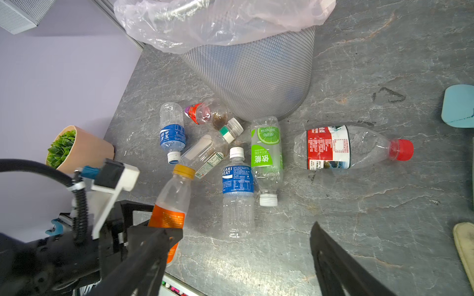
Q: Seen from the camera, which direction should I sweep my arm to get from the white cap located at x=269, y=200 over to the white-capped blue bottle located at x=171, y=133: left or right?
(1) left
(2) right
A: (1) left
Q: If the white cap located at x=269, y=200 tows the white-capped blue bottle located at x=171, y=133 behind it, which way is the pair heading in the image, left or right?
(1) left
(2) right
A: (2) right
